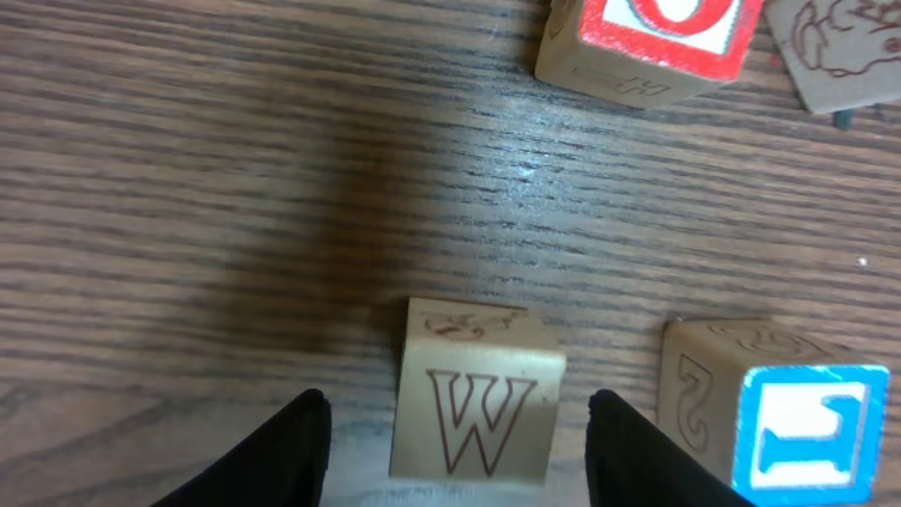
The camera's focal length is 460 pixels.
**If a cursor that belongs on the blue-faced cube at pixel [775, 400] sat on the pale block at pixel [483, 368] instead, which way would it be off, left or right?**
left

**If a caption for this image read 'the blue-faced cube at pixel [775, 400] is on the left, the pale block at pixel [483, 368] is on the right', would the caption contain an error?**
yes

